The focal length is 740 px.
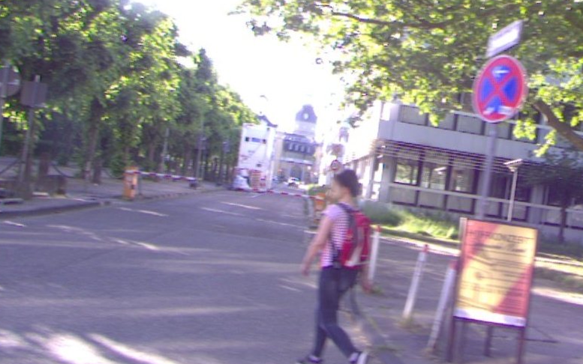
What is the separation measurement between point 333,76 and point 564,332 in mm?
18793

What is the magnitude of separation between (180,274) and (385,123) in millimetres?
24127

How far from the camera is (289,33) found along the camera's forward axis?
18469 mm

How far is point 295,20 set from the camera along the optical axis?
15.8 metres

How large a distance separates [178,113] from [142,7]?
7506 millimetres

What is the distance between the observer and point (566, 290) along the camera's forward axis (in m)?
14.0

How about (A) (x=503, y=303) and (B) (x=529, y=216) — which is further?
(B) (x=529, y=216)

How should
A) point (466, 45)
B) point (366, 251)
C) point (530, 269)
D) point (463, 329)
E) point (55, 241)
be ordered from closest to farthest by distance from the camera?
point (366, 251) < point (530, 269) < point (463, 329) < point (55, 241) < point (466, 45)

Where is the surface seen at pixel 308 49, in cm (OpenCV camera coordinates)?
(63, -406, 2424)

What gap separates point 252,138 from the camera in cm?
6914

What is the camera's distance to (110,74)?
97.5ft

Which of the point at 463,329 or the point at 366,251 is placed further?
the point at 463,329

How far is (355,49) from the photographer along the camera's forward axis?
76.2 ft

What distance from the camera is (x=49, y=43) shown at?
27.8 metres

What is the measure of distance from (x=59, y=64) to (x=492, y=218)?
19416mm

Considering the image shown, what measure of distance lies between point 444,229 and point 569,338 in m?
19.6

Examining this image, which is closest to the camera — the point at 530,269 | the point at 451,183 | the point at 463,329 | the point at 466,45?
the point at 530,269

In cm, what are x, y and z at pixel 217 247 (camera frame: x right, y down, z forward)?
(-136, 125, 1518)

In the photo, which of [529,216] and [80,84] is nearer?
[80,84]

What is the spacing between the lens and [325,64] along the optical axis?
23.1 meters

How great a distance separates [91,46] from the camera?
27715 mm

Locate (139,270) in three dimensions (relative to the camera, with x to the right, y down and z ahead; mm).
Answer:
(-1974, 1170, 10732)

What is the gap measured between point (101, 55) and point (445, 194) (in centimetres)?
1544
